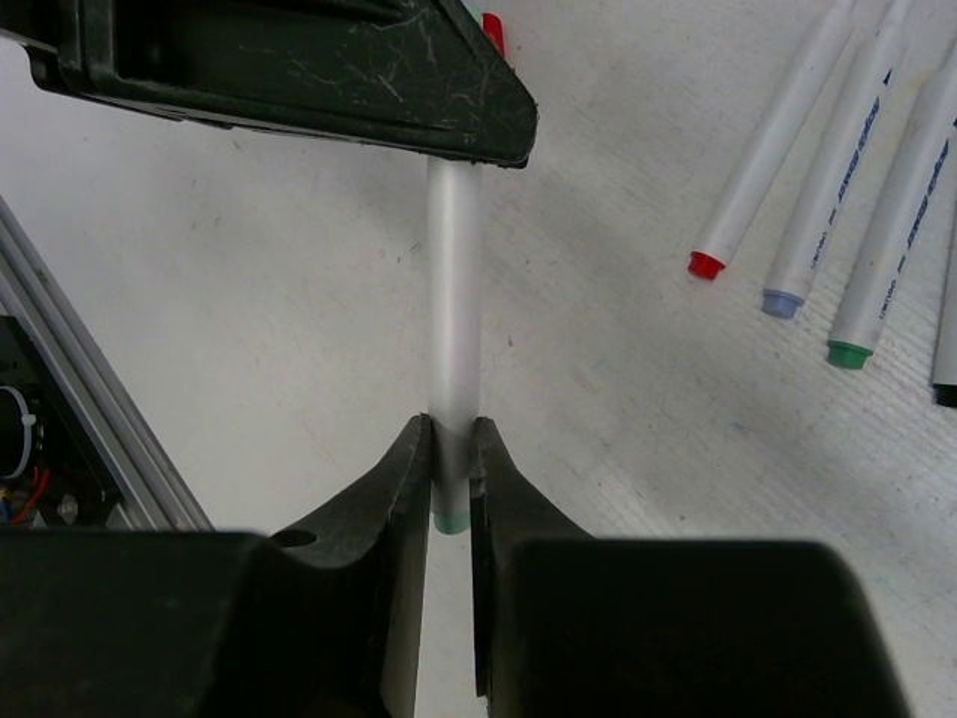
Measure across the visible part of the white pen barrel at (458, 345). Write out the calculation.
Real size ~ 1.2 cm
Endpoints: (431, 345), (479, 345)
Size in pixels = 479 - 431 = 48 px
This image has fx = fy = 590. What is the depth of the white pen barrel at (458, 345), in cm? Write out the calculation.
Distance from the camera = focal length * real size / size in pixels = 590 * 1.2 / 48 = 14.8 cm
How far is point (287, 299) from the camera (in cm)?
31.3
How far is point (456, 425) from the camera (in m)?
0.146
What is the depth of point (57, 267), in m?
0.427
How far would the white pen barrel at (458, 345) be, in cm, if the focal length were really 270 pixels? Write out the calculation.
Distance from the camera = focal length * real size / size in pixels = 270 * 1.2 / 48 = 6.8 cm
